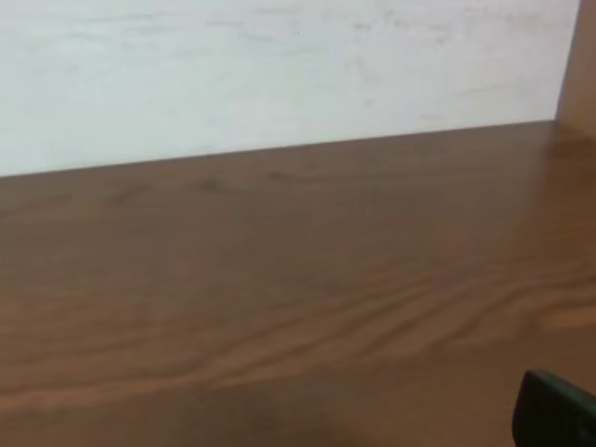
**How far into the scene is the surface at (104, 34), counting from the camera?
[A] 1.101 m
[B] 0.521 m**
B

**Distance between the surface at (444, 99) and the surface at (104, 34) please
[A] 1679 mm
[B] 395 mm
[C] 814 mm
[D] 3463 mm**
B

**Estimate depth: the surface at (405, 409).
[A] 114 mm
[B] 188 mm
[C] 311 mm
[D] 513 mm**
C

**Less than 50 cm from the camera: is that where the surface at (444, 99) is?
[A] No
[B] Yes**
A

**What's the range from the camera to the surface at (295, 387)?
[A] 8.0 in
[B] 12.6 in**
B

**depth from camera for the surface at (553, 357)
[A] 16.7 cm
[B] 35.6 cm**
B

